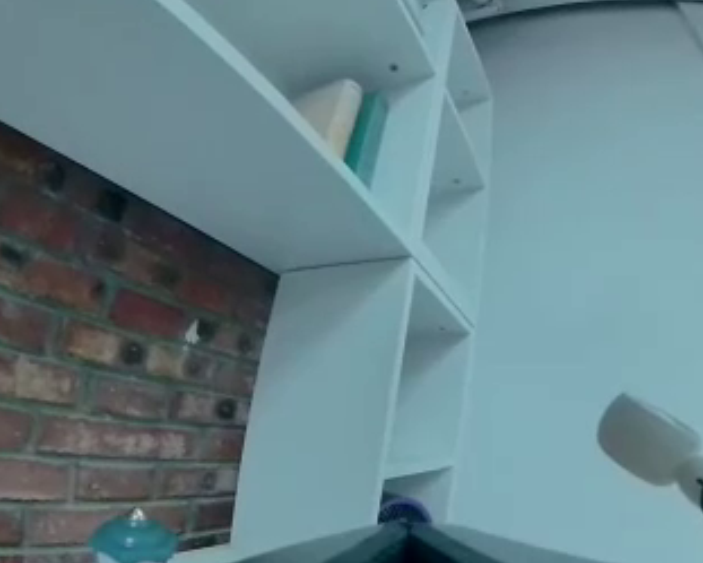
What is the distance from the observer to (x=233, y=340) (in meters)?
0.58

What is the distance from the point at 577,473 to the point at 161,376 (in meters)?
0.75

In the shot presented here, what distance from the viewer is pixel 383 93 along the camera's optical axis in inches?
22.28

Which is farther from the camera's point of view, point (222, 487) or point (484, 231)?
point (484, 231)

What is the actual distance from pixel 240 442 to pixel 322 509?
27.1cm

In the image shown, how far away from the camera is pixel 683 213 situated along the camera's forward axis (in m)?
0.60

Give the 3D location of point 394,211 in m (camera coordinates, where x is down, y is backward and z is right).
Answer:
(-0.091, -0.441, 0.054)

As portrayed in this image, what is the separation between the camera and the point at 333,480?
35.4cm

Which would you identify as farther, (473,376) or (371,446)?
(473,376)

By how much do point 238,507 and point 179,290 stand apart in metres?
0.33

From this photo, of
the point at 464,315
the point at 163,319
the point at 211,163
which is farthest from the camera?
the point at 464,315

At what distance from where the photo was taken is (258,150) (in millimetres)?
291

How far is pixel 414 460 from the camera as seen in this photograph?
44.5 centimetres

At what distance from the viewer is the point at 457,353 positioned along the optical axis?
1.982 ft

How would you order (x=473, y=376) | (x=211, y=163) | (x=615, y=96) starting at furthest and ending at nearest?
(x=615, y=96) → (x=473, y=376) → (x=211, y=163)

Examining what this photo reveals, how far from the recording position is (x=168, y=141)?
296mm

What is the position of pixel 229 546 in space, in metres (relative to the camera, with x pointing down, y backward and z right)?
(0.378, -0.406, -0.196)

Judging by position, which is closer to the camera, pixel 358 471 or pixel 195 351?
pixel 358 471

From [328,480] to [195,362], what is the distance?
0.29 meters

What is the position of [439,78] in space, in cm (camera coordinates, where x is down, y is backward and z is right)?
(-33.9, -52.6, 13.3)

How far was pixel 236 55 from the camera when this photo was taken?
0.21 metres

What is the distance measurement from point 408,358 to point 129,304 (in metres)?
0.48

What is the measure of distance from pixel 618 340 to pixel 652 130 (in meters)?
0.66
